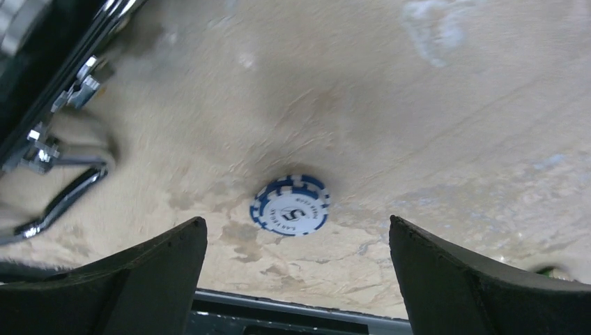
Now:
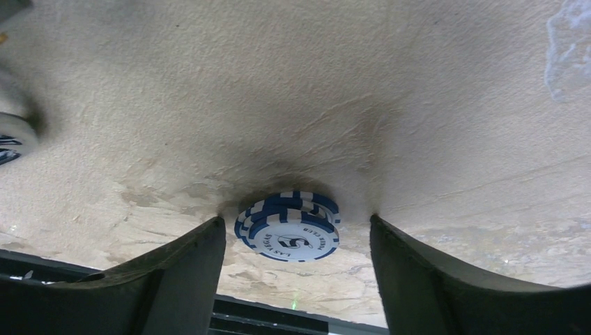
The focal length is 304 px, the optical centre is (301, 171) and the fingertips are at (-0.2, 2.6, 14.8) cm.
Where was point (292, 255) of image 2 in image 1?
[296, 228]
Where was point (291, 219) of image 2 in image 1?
[284, 191]
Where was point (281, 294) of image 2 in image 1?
[310, 288]
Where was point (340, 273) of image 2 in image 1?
[352, 255]
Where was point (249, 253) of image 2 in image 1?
[270, 244]
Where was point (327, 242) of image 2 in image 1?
[318, 209]
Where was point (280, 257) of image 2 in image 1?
[288, 232]
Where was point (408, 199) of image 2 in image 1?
[374, 167]
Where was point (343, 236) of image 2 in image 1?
[339, 212]
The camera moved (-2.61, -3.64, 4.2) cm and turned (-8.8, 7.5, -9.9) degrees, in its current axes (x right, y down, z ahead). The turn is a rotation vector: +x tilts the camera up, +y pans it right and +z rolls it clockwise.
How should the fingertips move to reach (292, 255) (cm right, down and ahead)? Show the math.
Same point in image 1: (296, 228)
Lens distortion: small
Corrected for the turn = (296, 228) rotated by (8.8, -7.5, 9.9) degrees = (251, 176)
Shift in y = 176 - 255 = -79 px
Pixels from centre = 176 - 171 = 5 px
Depth = (focal length × move down - pixels from centre × move ahead) / shift = (304 × (-3.64) - 5 × 4.2) / (-79) = (-1106.56 - 21) / (-79) = -1127.56 / (-79) = 14.3 cm
Right of the camera = (x - centre x) × depth / focal length = (292 - 301) × 14.3 / 304 = -0.4 cm
Down from the camera = (y - centre y) × depth / focal length = (255 - 171) × 14.3 / 304 = 4.0 cm
Offset = (right, down, depth) - fingertips = (-0.4, 4.0, 14.3) - (-0.2, 2.6, 14.8) = (-0.2, 1.4, -0.5) cm
Between the fingers? yes
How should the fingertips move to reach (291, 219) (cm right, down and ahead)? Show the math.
Same point in image 1: (284, 191)
Lens distortion: small
Corrected for the turn = (284, 191) rotated by (8.8, -7.5, 9.9) degrees = (244, 138)
Shift in y = 138 - 219 = -81 px
Pixels from centre = 138 - 171 = -33 px
Depth = (focal length × move down - pixels from centre × move ahead) / shift = (304 × (-3.64) - (-33) × 4.2) / (-81) = (-1106.56 - (-138.6)) / (-81) = -967.96 / (-81) = 12.0 cm
Right of the camera = (x - centre x) × depth / focal length = (291 - 301) × 12.0 / 304 = -0.4 cm
Down from the camera = (y - centre y) × depth / focal length = (219 - 171) × 12.0 / 304 = 1.9 cm
Offset = (right, down, depth) - fingertips = (-0.4, 1.9, 12.0) - (-0.2, 2.6, 14.8) = (-0.2, -0.7, -2.8) cm
Between the fingers? no
